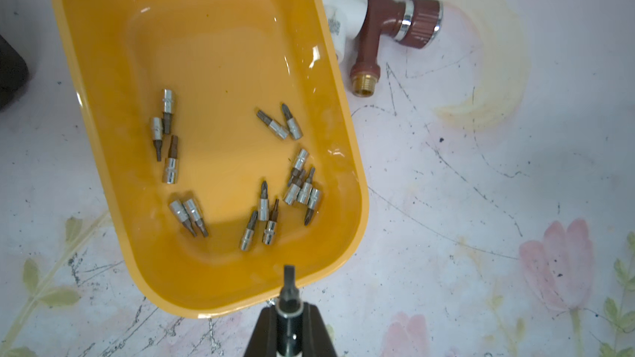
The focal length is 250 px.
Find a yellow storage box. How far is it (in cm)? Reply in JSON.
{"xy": [205, 58], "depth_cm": 22.1}
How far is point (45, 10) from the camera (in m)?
0.20
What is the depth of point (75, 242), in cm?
20.7
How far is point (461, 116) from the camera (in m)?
0.27
